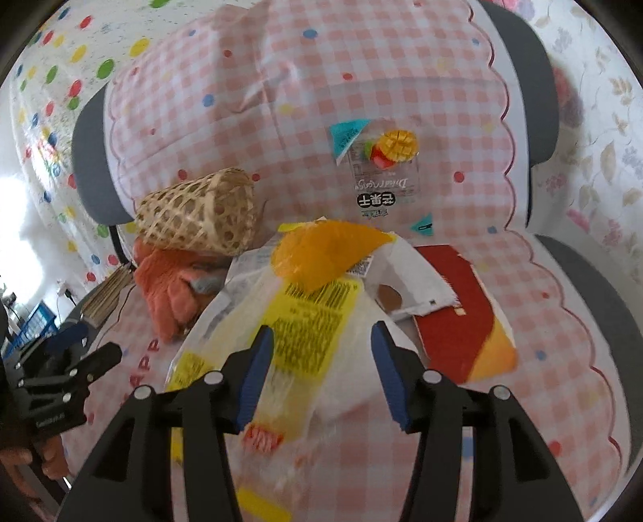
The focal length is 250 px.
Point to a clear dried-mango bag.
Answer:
[382, 169]

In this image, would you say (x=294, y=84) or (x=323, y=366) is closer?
(x=323, y=366)

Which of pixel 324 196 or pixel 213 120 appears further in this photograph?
pixel 324 196

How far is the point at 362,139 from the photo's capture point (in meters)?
0.229

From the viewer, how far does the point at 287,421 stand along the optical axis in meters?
0.109

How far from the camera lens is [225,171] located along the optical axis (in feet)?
0.673

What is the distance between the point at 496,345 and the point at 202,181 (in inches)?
11.23

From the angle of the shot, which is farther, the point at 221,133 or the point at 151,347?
the point at 221,133

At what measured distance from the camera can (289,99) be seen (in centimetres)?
20.9

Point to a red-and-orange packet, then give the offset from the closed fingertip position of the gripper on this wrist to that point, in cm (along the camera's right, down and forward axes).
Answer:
(458,313), offset (10.7, -0.3, 4.2)

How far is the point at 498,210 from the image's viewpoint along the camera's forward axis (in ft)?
0.825

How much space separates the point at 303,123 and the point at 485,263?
0.793 ft

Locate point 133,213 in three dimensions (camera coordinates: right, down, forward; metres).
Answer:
(-0.302, -0.094, 0.309)

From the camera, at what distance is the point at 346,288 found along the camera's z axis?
15.1 centimetres

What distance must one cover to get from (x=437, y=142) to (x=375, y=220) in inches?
4.70

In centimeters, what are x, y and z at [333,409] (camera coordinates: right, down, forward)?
(0.8, 8.3, 13.3)

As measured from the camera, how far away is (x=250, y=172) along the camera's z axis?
0.864 ft

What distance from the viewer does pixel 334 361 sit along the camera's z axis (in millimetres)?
125
